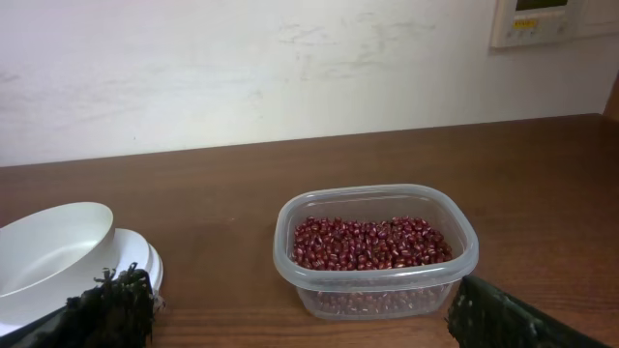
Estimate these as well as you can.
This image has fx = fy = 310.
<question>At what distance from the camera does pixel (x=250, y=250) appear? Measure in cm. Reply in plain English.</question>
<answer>In this image, the depth of pixel (x=250, y=250) is roughly 36 centimetres.</answer>
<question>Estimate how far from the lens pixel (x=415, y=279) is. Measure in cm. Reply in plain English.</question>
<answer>The scene depth at pixel (x=415, y=279) is 21 centimetres.</answer>
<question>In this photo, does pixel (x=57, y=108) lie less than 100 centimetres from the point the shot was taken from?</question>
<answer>Yes.</answer>
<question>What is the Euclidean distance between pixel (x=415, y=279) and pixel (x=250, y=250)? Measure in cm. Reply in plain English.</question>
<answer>As the crow flies, pixel (x=415, y=279) to pixel (x=250, y=250) is 20 centimetres.</answer>
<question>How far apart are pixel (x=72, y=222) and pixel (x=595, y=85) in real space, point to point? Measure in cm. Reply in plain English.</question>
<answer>The real-world distance between pixel (x=72, y=222) and pixel (x=595, y=85) is approximately 85 centimetres.</answer>
